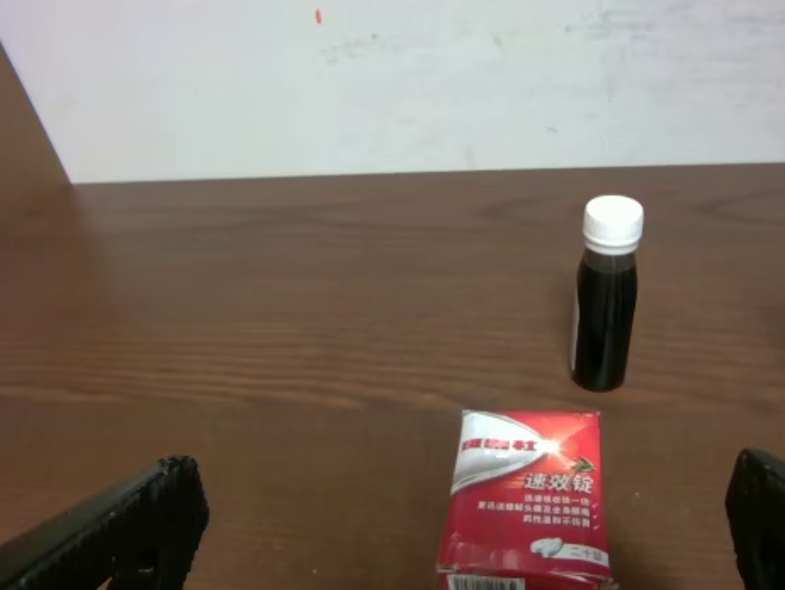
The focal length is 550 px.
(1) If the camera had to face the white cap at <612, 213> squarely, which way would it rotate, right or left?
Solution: Right.
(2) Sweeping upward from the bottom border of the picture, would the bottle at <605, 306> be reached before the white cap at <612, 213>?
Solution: Yes.
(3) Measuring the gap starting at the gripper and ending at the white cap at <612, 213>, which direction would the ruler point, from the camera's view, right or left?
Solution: Right.
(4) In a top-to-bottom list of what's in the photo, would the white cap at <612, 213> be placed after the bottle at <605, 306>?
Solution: No.
